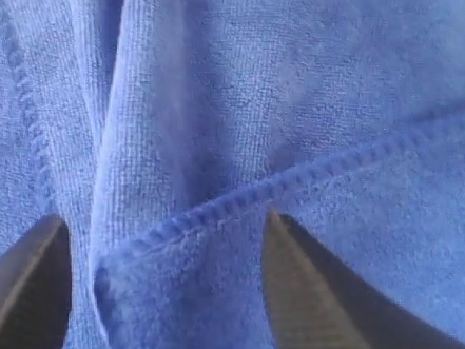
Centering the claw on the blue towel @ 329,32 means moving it 0.05 m to the right and 0.04 m up.
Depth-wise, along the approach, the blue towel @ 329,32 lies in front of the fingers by 0.06 m.
